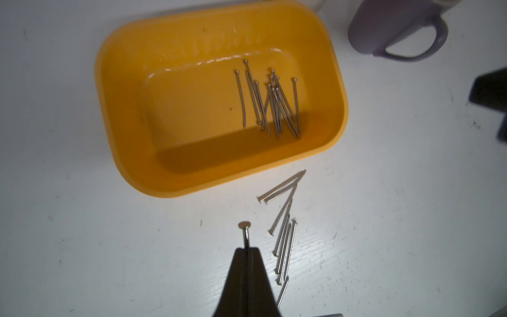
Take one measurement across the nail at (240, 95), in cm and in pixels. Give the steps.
True size ≈ 7.3 cm
Edge pixels: (237, 70), (245, 126)
Size in the image = √((245 - 237)² + (126 - 70)²) = 57 px
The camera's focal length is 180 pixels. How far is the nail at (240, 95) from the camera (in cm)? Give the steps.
Depth = focal length · true size / size in the image = 180 · 7.3 / 57 = 23.1 cm
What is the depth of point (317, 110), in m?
0.241
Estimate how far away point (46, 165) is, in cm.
20.9
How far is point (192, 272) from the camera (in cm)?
22.4
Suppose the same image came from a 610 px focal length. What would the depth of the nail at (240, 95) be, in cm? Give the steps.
Depth = focal length · true size / size in the image = 610 · 7.3 / 57 = 78.1 cm
